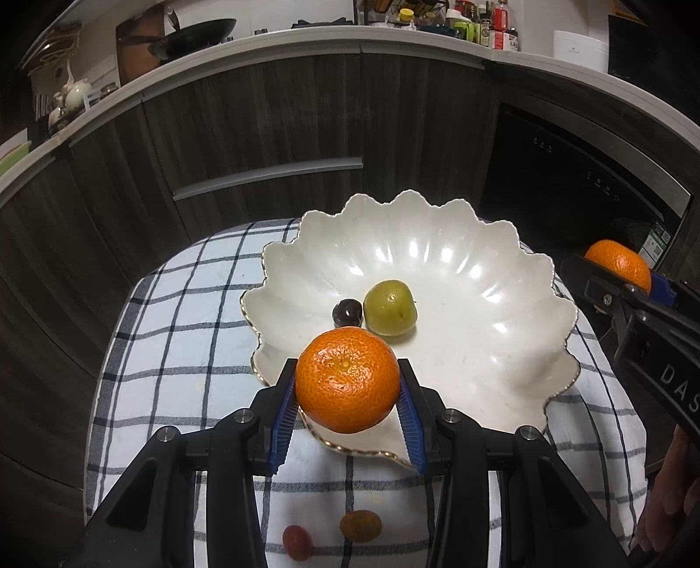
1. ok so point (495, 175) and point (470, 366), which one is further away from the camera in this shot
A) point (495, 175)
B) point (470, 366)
A
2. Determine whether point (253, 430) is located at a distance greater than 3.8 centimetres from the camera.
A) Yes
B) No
A
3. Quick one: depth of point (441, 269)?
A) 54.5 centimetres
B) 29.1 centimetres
B
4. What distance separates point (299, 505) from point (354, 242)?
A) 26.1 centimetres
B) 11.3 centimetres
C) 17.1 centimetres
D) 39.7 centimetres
A
